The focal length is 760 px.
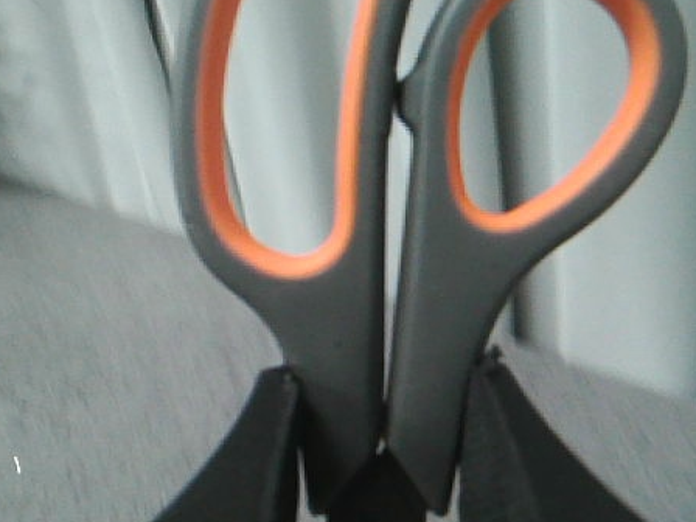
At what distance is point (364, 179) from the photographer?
114mm

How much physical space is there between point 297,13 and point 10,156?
1.687ft

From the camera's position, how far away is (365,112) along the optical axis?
0.367ft

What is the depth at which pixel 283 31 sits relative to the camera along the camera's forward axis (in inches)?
22.94

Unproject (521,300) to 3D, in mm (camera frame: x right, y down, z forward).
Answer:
(129, 29, 561)

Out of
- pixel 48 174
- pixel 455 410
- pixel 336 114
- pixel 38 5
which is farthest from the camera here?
pixel 48 174

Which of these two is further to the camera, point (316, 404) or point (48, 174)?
point (48, 174)

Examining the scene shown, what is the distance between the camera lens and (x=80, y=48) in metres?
0.76

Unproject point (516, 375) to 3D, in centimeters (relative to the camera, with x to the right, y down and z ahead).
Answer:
(11.5, 7.8, 52.1)

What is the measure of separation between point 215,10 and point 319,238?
54.2cm

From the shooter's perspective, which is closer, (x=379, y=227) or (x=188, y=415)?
(x=379, y=227)

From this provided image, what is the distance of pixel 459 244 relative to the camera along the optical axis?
0.12m

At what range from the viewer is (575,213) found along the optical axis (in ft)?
0.40

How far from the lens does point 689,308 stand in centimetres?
47.9

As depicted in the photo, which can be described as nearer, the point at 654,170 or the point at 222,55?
the point at 222,55

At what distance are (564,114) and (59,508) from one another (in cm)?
37.1

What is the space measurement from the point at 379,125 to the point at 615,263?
40.9cm

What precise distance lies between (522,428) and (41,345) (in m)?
0.58

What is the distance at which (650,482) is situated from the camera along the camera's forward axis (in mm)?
424

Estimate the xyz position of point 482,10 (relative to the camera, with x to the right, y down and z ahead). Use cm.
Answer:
(2.1, -3.9, 11.5)

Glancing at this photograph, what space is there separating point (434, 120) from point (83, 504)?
0.41 meters

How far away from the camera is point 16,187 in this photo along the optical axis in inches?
37.07

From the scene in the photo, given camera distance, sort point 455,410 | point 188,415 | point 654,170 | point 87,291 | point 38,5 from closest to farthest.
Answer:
point 455,410, point 654,170, point 188,415, point 87,291, point 38,5
